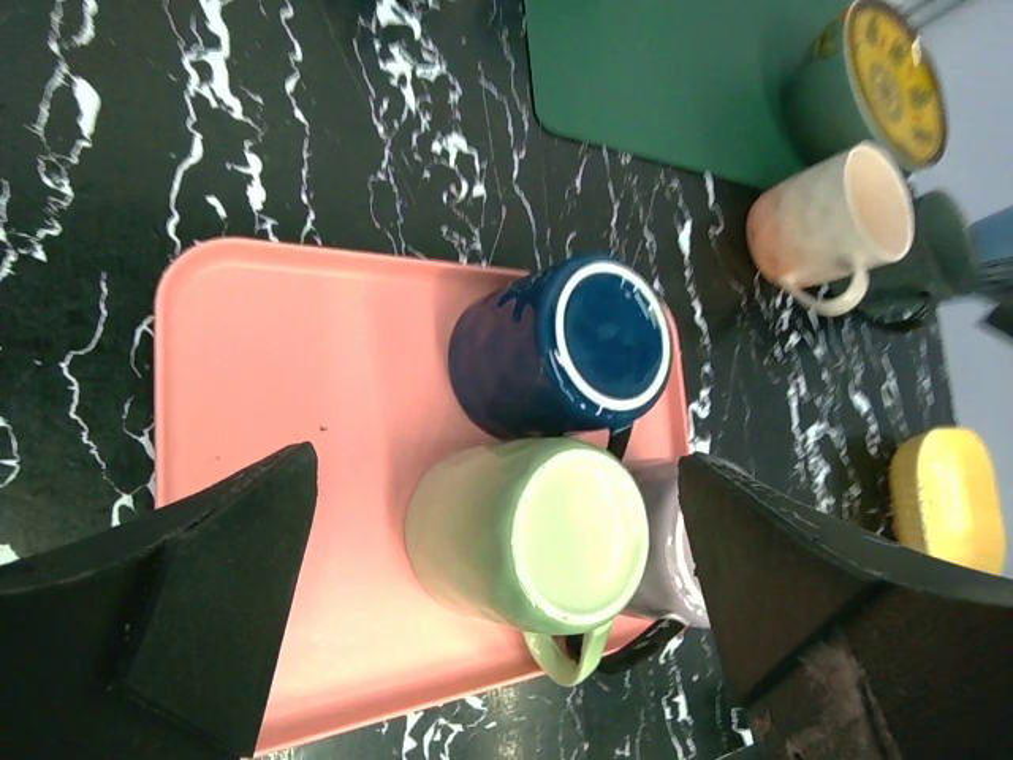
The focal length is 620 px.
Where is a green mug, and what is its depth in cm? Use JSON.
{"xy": [538, 539], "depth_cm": 24.3}
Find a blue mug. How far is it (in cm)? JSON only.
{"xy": [562, 349], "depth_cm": 27.0}
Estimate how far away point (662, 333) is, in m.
0.30
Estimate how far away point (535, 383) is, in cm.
28.0
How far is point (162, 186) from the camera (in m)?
0.28
